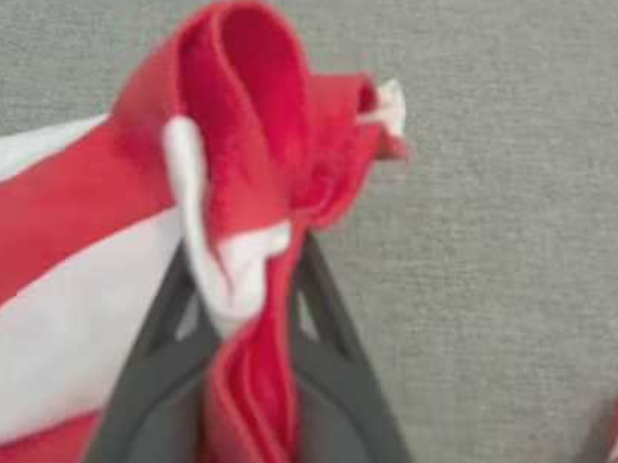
How far into the scene is the point at column 28, row 14, counting from the camera? Answer in a sentence. Answer: The picture puts the point at column 28, row 14 at a depth of 243 mm.
What depth would a depth sensor at the camera report for the point at column 515, row 228? Answer in a sentence. Answer: The picture puts the point at column 515, row 228 at a depth of 219 mm.
Which of these two is further from the camera: the point at column 472, row 229, the point at column 5, row 357? Answer in a sentence. Answer: When the point at column 472, row 229 and the point at column 5, row 357 are compared by camera distance, the farther is the point at column 472, row 229.
